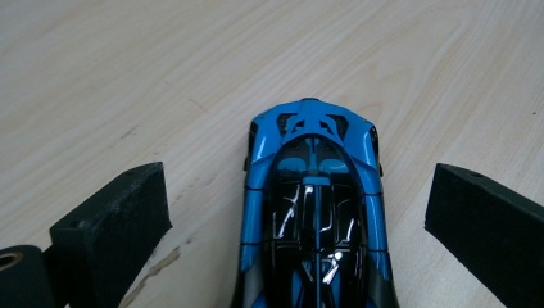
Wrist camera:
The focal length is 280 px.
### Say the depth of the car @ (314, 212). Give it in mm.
Close to 115 millimeters.

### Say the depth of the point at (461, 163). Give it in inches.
Approximately 6.3 inches.

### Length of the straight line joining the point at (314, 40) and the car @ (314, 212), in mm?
The distance is about 151 millimeters.

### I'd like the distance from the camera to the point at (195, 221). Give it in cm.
Maybe 14.9 centimeters.

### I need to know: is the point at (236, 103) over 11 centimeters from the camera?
yes

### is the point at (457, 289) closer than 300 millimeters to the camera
yes

